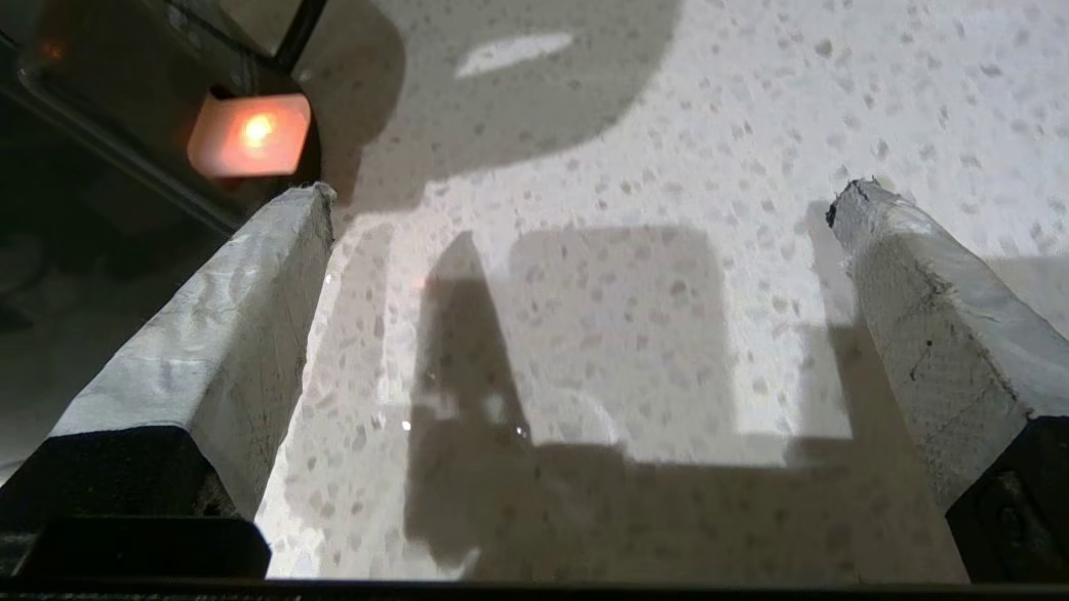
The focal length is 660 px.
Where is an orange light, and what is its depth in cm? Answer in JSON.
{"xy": [249, 135], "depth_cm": 14.2}
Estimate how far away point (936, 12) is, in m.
0.163
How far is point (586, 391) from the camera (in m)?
0.148
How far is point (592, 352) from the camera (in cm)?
15.1
